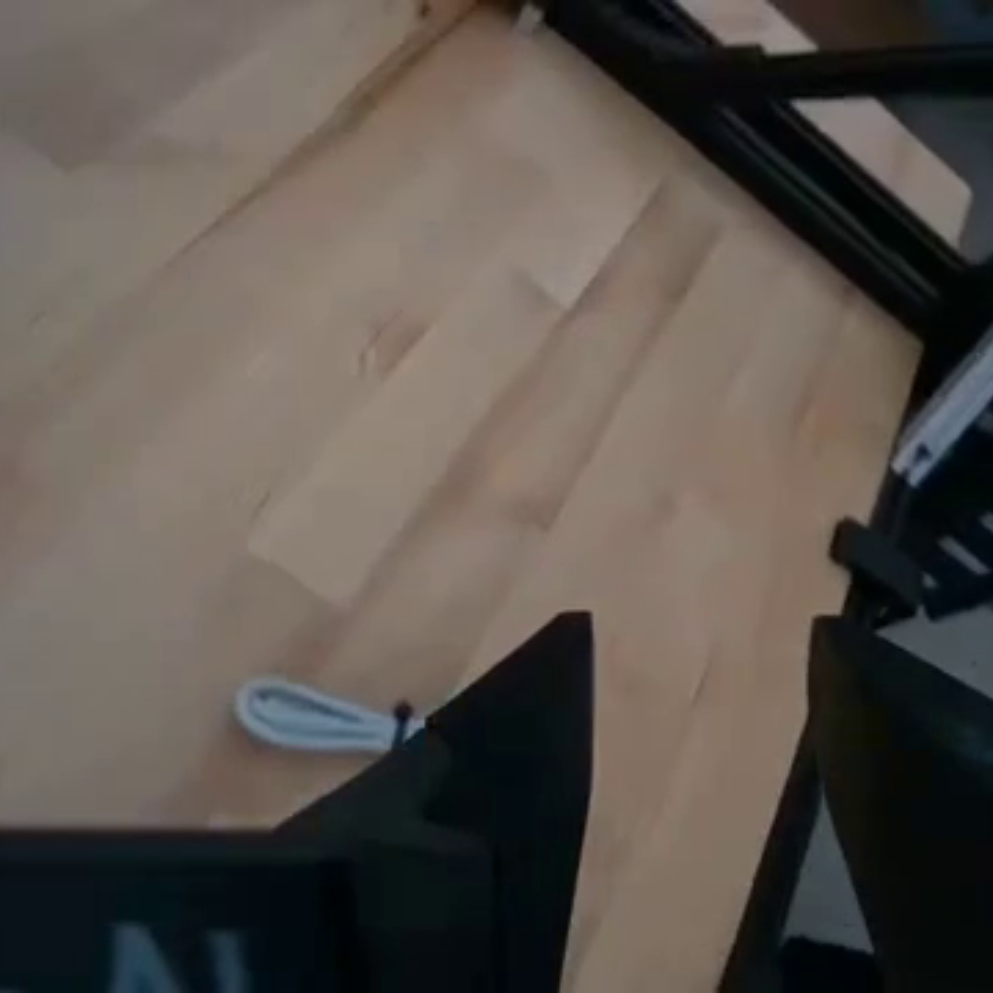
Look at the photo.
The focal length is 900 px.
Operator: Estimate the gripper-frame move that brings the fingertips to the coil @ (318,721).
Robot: 12.0 centimeters left, 12.3 centimeters down, 17.2 centimeters forward.
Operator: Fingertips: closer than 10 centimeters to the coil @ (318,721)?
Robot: Nope.
